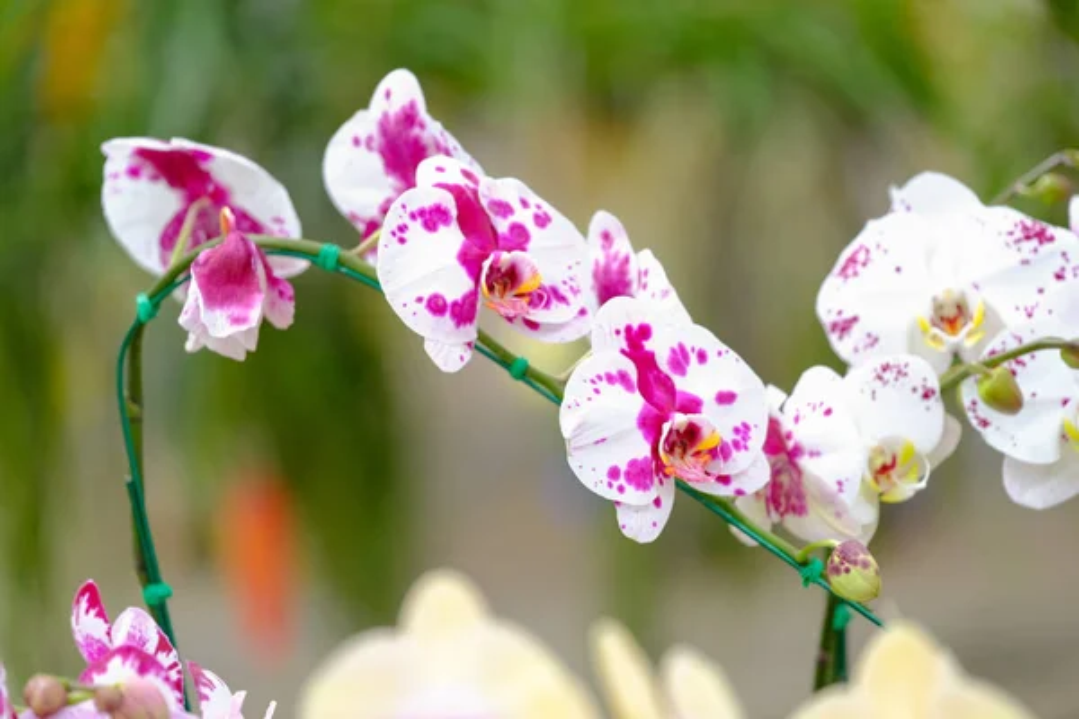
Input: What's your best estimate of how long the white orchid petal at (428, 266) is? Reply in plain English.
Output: It measures roughly 2.5 inches.
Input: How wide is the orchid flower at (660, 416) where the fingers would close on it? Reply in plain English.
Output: It measures about 3.3 inches.
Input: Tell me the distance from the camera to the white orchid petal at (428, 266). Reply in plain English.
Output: 28.5 inches from the camera.
